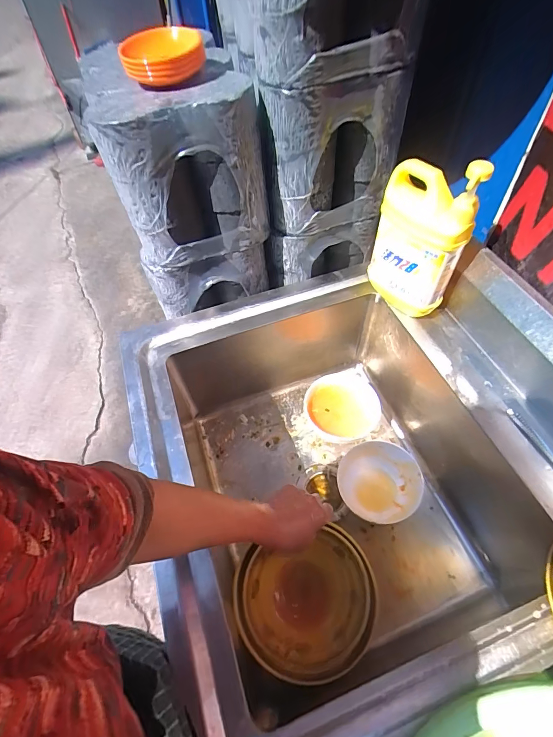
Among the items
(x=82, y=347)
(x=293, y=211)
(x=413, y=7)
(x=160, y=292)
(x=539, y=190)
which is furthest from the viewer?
(x=82, y=347)

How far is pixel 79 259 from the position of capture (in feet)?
6.56

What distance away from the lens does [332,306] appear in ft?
2.27

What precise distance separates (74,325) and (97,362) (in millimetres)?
264

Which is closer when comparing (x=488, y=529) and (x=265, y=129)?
(x=265, y=129)

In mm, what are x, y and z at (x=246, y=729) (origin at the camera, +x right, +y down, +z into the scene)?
(-29, 355, 361)

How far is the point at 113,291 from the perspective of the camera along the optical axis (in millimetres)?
1859

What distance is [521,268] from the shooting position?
1.726 feet

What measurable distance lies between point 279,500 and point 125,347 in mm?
369

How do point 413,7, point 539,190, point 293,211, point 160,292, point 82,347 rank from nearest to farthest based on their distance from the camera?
point 413,7 < point 539,190 < point 293,211 < point 160,292 < point 82,347

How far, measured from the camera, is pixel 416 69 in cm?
48.8

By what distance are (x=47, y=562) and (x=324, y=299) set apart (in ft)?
1.94

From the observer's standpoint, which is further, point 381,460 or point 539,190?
point 381,460

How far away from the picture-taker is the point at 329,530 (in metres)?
0.55

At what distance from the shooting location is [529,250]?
51.3 centimetres

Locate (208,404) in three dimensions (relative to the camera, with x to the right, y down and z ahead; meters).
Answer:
(-0.150, 0.080, 0.812)

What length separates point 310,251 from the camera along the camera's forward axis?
0.67 meters

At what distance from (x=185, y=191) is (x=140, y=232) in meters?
0.10

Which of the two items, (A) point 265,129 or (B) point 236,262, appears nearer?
(A) point 265,129

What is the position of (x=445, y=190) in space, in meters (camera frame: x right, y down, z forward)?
(0.229, -0.240, 0.495)

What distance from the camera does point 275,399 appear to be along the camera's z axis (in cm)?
82.9

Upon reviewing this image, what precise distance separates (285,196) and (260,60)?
0.557 feet

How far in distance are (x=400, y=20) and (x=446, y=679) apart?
28.61 inches
